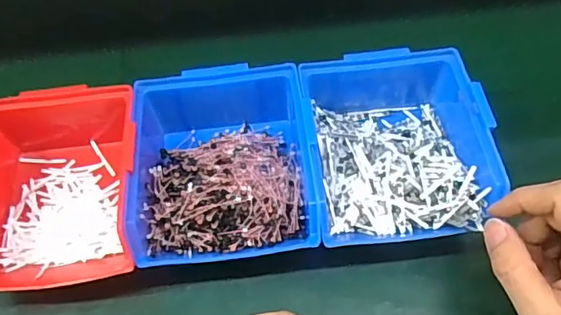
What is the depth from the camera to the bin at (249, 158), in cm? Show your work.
Edge pixels: (219, 69), (219, 261)
True size across the line of sight ≈ 14.0 cm
Apparent size = 261 - 69 = 192 px
Focal length ≈ 510 px
Distance from the camera = focal length * true size / apparent size = 510 * 14.0 / 192 = 37.2 cm
